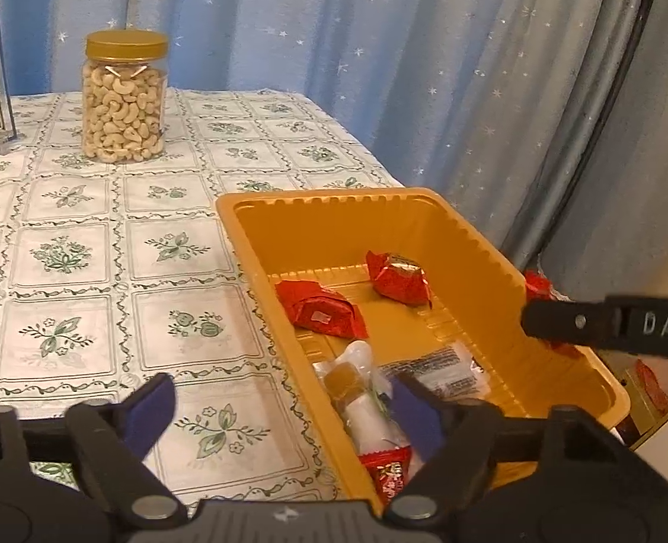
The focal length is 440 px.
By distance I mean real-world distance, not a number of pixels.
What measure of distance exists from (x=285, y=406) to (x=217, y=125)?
1.427 ft

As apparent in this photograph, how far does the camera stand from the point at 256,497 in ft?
0.703

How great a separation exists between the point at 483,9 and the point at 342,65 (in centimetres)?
36.5

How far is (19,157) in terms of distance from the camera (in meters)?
0.400

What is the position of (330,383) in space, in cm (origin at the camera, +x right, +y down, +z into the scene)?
(-0.1, 6.7, 25.9)

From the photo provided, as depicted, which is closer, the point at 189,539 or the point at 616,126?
the point at 189,539

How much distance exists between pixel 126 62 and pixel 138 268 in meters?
0.229

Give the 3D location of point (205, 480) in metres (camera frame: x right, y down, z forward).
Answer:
(-0.067, 0.113, 0.213)

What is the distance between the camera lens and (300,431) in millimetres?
256

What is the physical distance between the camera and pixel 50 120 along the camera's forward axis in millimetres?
490

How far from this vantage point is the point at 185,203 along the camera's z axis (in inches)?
15.82

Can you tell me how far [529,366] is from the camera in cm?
31.1

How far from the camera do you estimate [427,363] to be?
29.1cm

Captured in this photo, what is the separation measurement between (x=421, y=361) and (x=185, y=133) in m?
0.420

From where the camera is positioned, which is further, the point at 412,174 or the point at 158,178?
the point at 412,174

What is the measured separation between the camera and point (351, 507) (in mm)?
62

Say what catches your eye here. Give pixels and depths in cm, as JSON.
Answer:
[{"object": "floral tablecloth", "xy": [0, 266], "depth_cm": 27.9}]

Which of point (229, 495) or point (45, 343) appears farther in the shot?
point (45, 343)
